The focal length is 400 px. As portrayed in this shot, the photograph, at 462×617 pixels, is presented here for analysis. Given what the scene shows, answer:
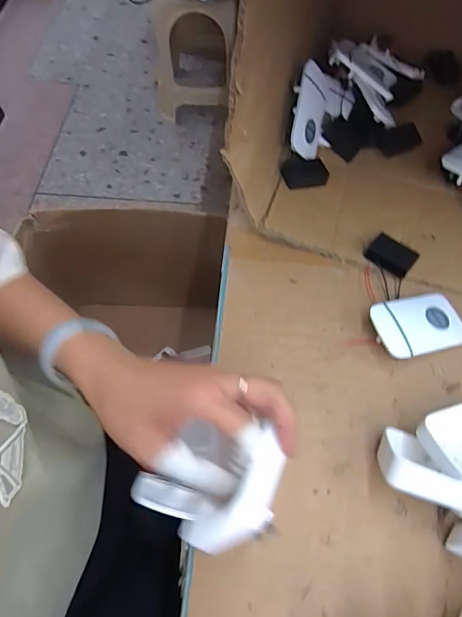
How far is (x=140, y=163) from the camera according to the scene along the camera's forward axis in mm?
1557

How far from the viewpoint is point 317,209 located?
454 mm

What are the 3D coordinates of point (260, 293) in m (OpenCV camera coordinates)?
(0.032, -0.015, 0.413)

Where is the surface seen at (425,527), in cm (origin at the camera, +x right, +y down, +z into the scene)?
(16.0, 18.0, 30.8)

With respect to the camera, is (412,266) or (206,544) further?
(412,266)

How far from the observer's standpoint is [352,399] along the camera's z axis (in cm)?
35.9

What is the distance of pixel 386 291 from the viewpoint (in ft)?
1.362

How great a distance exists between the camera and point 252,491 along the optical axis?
9.83 inches

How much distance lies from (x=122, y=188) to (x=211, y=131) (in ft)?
1.464

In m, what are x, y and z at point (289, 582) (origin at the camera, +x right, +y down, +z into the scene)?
(0.045, 0.211, 0.292)

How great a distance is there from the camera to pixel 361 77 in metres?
0.492

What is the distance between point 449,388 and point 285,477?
180mm

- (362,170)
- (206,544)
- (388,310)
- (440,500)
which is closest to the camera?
(206,544)

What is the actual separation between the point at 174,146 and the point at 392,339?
4.824ft

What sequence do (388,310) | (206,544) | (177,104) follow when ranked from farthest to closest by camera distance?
(177,104), (388,310), (206,544)

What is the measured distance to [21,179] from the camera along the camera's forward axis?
1543mm

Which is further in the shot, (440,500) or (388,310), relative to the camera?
(388,310)

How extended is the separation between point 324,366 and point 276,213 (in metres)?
0.179

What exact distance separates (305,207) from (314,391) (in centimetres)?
21.1

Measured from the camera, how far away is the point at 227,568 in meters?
0.299

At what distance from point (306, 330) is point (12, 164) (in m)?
1.585

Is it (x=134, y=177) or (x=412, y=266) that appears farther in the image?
(x=134, y=177)

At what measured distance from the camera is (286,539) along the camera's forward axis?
0.309m
